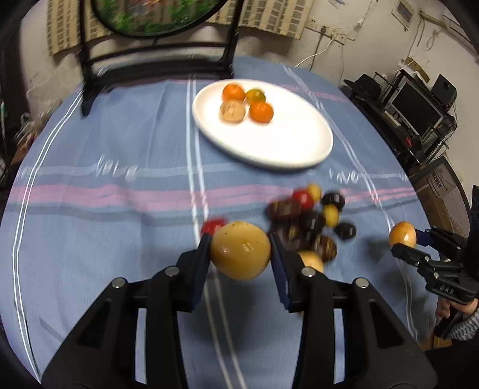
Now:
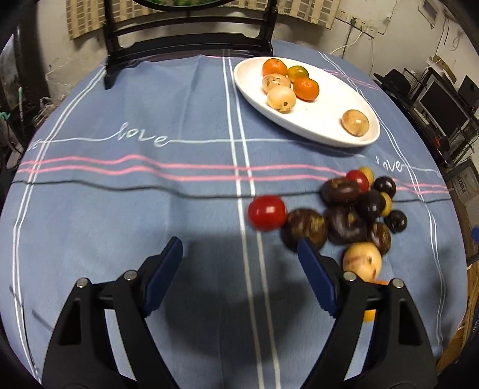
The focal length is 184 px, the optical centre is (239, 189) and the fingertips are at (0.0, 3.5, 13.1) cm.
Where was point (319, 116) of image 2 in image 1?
[272, 139]
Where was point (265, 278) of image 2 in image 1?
[219, 284]
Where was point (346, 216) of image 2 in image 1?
[287, 232]
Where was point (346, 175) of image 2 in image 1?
[292, 195]
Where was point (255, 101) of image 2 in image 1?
[209, 132]
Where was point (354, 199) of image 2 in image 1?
[294, 217]
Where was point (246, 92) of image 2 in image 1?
[202, 123]
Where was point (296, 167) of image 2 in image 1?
[245, 191]
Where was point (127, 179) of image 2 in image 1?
[105, 205]
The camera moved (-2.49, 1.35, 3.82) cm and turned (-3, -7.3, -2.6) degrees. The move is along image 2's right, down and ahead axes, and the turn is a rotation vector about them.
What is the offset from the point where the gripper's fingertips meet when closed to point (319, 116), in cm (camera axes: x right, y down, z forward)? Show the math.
Same point in image 1: (272, 139)
Lens distortion: too large to triangulate
Depth ≈ 24.8 cm
Right of the camera ≈ 12.3 cm
Down from the camera ≈ -11.2 cm
From the fingertips = (right, down, depth) - fingertips = (12.3, -11.2, 24.8) - (0.0, 3.5, 13.1) = (12.3, -14.7, 11.7) cm
Between the fingers? no
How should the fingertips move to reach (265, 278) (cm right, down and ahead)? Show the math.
Same point in image 1: (219, 284)
Lens distortion: too large to triangulate
Depth ≈ 13.7 cm
Right of the camera ≈ 2.2 cm
Down from the camera ≈ 7.2 cm
From the fingertips = (right, down, depth) - fingertips = (2.2, 7.2, 13.7) - (0.0, 3.5, 13.1) = (2.2, 3.7, 0.6) cm
Between the fingers? no
